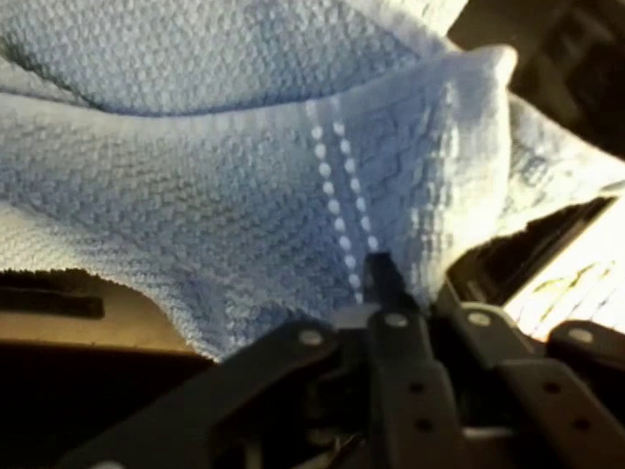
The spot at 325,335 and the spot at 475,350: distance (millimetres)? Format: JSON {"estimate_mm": 29}
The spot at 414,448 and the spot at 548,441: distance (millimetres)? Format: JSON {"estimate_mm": 20}
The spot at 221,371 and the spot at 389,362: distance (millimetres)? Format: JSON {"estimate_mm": 30}
